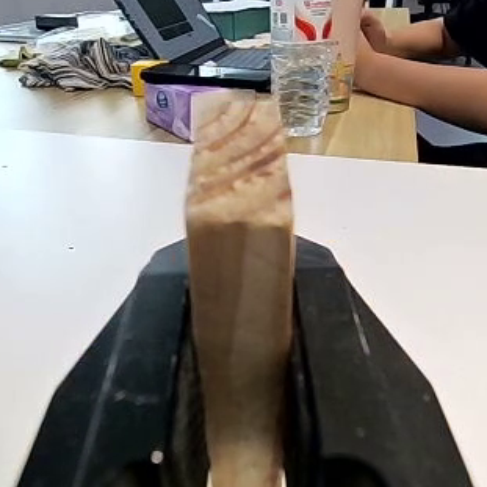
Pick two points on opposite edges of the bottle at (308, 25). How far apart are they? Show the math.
Real size ≈ 6.5 cm
Opposite edges: (270, 27), (330, 25)
Size in the image = √((330 − 270)² + (27 − 25)²) = 60 px
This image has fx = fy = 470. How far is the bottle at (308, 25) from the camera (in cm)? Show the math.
Depth = focal length × real size ÷ size in the image = 470 × 6.5 ÷ 60 = 50.9 cm
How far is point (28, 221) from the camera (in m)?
0.369
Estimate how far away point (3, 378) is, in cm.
23.2
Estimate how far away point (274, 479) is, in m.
0.078
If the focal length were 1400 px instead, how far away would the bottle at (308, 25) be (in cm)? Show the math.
Depth = focal length × real size ÷ size in the image = 1400 × 6.5 ÷ 60 = 151.7 cm
